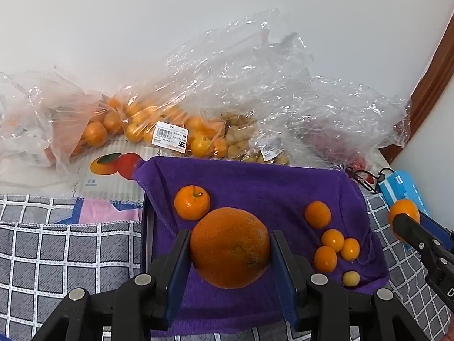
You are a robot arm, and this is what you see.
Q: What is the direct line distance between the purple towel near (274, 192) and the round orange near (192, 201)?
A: 13.8cm
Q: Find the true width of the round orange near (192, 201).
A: 4.3cm
